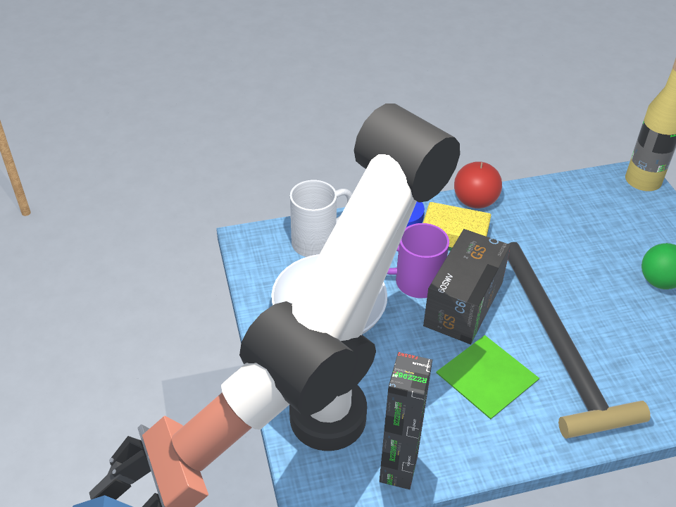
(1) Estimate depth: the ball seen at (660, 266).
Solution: Roughly 117.2 cm from the viewpoint.
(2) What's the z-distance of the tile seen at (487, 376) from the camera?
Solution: Approximately 109.4 cm.
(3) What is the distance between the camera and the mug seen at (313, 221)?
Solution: Maybe 119.6 cm.
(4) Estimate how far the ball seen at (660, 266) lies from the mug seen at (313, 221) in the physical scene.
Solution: My estimate is 49.4 cm.
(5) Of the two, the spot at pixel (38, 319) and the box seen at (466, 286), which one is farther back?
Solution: The spot at pixel (38, 319) sits farther back.
